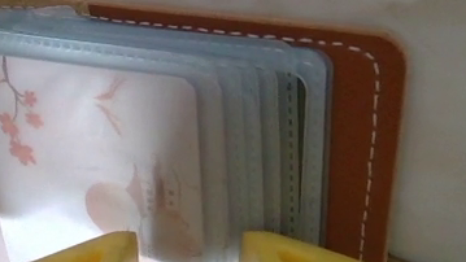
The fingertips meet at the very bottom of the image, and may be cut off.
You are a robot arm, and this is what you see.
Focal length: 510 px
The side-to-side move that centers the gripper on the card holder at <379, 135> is 0.03 m to the right.
